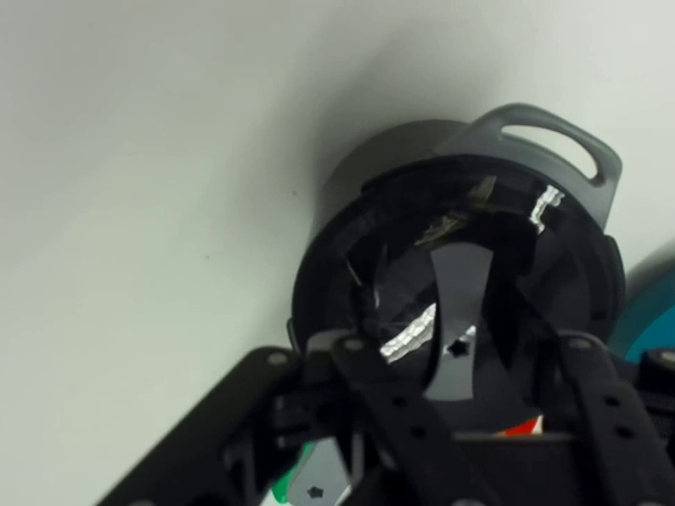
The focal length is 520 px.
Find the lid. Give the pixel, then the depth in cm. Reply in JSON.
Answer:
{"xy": [460, 294], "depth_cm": 16.7}

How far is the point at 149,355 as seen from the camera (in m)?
0.309

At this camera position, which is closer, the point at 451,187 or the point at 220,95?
the point at 451,187

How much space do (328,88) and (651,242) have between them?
0.597 feet

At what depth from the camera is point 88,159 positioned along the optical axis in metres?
0.245

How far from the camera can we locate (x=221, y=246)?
0.883 ft

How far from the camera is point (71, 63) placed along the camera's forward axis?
22.3cm

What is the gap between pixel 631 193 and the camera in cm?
25.1

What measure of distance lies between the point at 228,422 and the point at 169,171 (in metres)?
0.177

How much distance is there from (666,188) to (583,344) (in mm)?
168

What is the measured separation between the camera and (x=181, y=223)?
10.34 inches

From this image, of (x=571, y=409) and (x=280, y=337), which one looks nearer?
(x=571, y=409)

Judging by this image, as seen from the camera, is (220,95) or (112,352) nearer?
(220,95)

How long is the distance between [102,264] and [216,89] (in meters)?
0.117

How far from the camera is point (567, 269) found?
16.5 cm

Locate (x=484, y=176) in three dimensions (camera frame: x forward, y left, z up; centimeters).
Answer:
(15.3, -4.3, 2.3)

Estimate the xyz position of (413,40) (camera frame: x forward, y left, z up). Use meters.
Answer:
(0.216, -0.032, 0.089)

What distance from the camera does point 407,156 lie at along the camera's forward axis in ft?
0.795
